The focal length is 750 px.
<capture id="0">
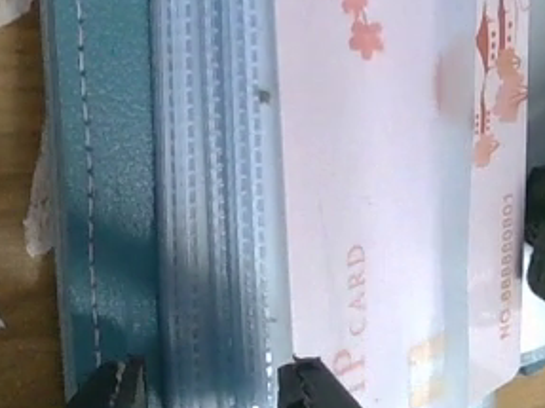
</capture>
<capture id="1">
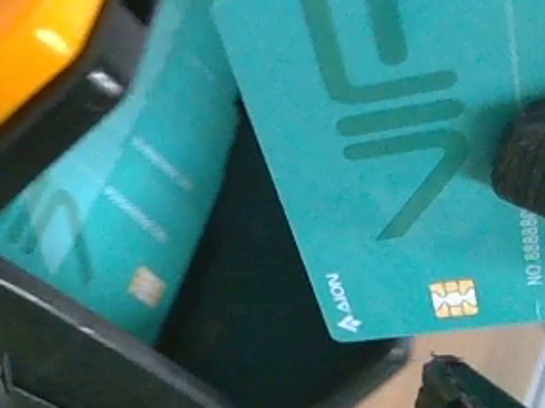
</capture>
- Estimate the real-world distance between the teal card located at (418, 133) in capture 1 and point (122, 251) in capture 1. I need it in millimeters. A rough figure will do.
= 110
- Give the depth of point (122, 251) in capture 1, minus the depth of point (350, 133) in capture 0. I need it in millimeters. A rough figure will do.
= 109
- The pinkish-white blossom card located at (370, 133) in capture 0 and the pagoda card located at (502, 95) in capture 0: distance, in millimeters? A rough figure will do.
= 32
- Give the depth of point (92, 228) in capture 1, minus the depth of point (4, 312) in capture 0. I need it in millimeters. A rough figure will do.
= 109
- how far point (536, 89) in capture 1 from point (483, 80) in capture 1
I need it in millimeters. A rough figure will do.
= 9
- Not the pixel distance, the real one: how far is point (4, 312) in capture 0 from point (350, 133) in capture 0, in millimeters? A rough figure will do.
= 50
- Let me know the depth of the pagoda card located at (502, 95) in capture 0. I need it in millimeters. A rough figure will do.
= 122
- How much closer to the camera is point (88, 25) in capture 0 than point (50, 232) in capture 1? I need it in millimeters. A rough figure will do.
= 105
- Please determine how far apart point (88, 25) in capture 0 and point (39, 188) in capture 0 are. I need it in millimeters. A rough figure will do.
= 21
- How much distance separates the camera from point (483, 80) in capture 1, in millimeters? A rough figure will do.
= 118
